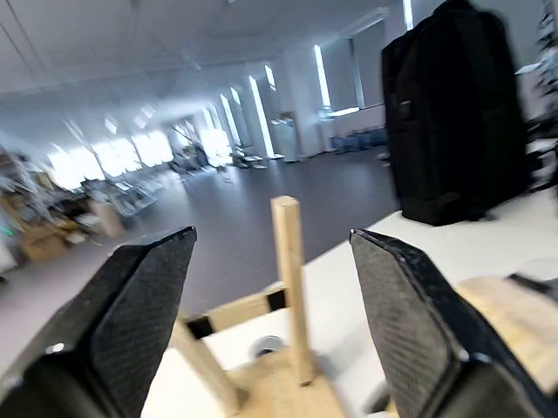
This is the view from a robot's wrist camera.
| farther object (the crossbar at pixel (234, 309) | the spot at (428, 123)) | The spot at (428, 123) |
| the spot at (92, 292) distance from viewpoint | 6 cm |
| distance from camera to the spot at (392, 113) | 63 cm |
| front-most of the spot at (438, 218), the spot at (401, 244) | The spot at (401, 244) |
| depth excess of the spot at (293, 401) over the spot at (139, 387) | 25 cm |
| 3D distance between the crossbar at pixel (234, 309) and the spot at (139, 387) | 24 cm |
